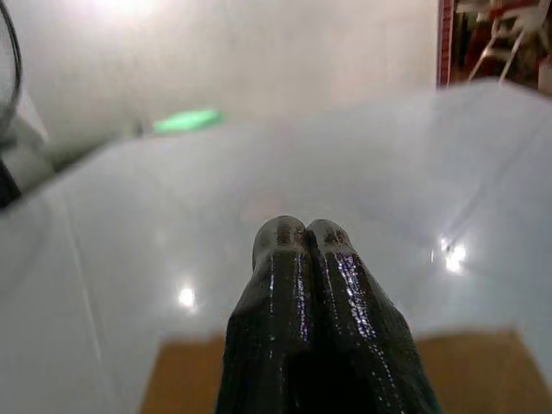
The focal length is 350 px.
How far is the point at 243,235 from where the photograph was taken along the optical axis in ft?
1.024

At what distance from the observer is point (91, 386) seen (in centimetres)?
19.8

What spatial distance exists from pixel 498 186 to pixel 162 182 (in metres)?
0.390

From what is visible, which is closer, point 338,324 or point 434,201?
point 338,324

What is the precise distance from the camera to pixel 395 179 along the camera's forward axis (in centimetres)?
35.1

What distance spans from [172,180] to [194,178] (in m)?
0.034

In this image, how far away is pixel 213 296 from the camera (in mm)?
248

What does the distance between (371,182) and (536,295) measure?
0.184 m

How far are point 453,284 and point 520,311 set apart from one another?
0.036 m

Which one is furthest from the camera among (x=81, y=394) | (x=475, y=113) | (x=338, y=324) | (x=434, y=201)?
(x=475, y=113)

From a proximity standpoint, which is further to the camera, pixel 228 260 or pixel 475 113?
pixel 475 113

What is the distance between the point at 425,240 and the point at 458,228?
1.14 inches

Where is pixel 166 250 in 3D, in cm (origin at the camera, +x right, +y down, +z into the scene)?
(-10.0, 3.9, 31.4)

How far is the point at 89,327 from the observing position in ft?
0.795

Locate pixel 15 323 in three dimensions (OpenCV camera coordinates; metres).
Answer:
(-0.196, 0.087, 0.261)

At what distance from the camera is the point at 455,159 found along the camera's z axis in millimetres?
369

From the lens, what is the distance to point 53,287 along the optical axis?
29.4 centimetres

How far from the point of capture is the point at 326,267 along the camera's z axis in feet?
0.237

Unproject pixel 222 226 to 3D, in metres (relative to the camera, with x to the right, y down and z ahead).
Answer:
(-0.053, 0.019, 0.334)

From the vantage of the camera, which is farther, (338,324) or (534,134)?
(534,134)

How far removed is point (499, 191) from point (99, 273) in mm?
350

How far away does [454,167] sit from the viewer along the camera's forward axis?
1.153 feet

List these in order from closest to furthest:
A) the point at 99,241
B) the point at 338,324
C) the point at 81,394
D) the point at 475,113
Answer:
1. the point at 338,324
2. the point at 81,394
3. the point at 99,241
4. the point at 475,113
